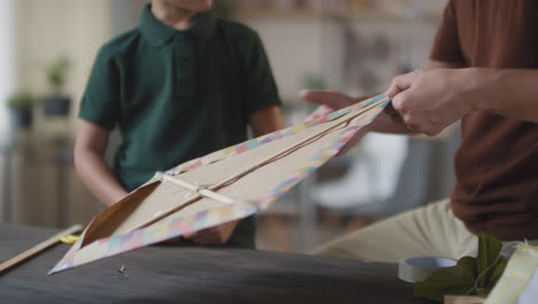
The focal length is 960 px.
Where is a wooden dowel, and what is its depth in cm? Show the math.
Location: (268, 161)
Opposite edges: (139, 226), (387, 99)
Apparent size = sqrt((387 - 139)^2 + (226 - 99)^2) = 279 px
True size ≈ 43.2 cm
Distance = focal length * true size / apparent size = 960 * 43.2 / 279 = 148.6 cm
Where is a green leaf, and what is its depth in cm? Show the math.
Location: (467, 273)
Opposite edges: (416, 296), (501, 257)
Apparent size = sqrt((501 - 416)^2 + (296 - 257)^2) = 94 px
True size ≈ 14.4 cm
Distance = focal length * true size / apparent size = 960 * 14.4 / 94 = 147.1 cm
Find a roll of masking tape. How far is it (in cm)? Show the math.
Location: (421, 267)
Opposite edges: (398, 272), (454, 260)
Apparent size = sqrt((454 - 398)^2 + (272 - 260)^2) = 57 px
True size ≈ 9.4 cm
Distance = focal length * true size / apparent size = 960 * 9.4 / 57 = 158.3 cm
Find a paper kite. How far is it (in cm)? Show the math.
Location: (220, 184)
Opposite edges: (50, 272), (387, 101)
Apparent size = sqrt((387 - 50)^2 + (272 - 101)^2) = 378 px
True size ≈ 56.7 cm
Distance = focal length * true size / apparent size = 960 * 56.7 / 378 = 144.0 cm
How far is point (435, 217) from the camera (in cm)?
206.8
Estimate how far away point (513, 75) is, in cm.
157.1
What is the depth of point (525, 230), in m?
1.809
